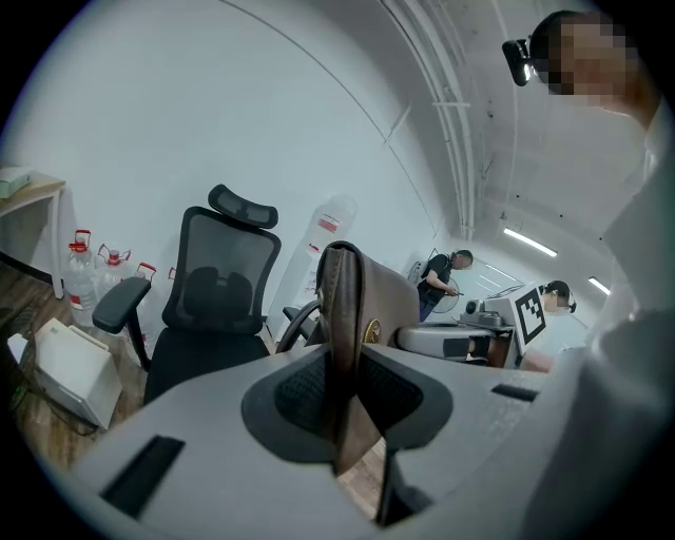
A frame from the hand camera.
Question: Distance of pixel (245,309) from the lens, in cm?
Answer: 72.5

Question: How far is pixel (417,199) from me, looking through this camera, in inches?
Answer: 84.4

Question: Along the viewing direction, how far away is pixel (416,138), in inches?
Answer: 60.5

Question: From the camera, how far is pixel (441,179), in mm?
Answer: 2323

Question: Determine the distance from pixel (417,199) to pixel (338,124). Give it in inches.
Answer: 64.5

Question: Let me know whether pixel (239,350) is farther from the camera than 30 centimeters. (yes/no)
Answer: yes

